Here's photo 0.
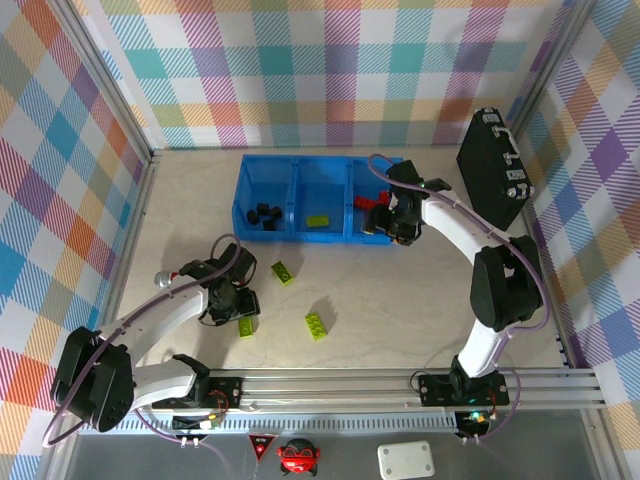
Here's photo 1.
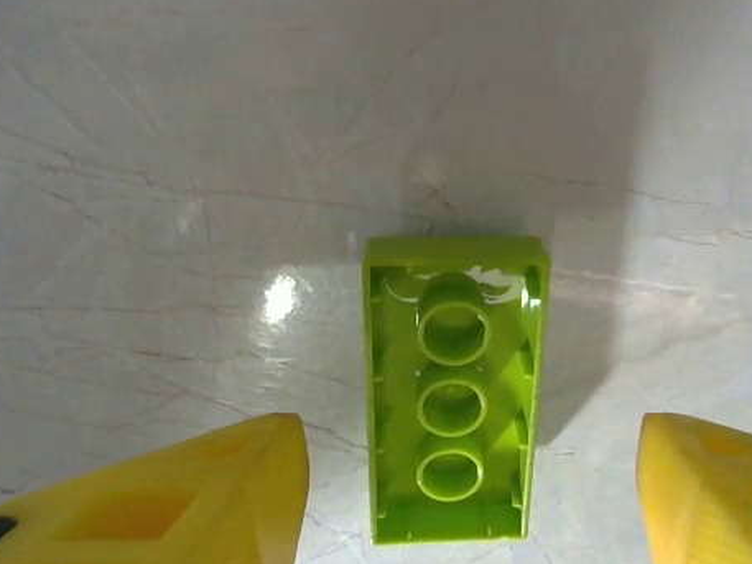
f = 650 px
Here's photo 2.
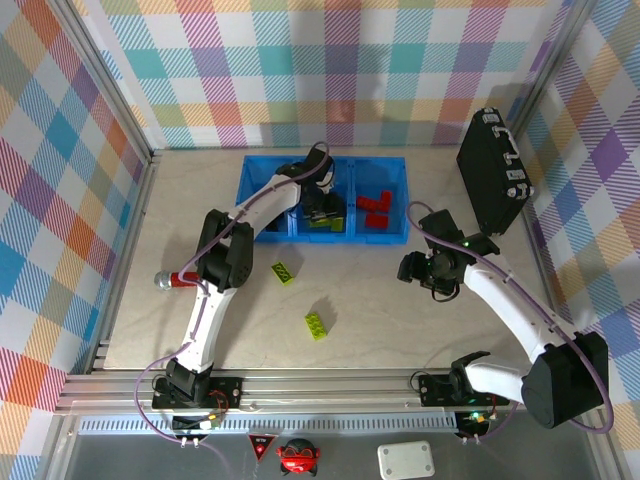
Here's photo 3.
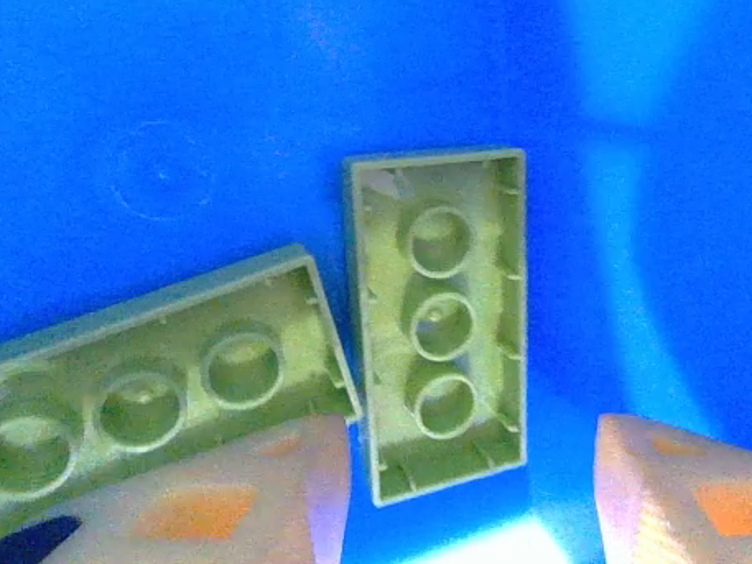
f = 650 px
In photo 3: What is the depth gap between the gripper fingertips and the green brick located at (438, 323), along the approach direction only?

3 cm

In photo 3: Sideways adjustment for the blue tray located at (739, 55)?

right 3 cm

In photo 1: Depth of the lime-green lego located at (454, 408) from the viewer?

12 cm

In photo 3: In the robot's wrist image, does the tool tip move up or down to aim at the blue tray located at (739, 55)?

up

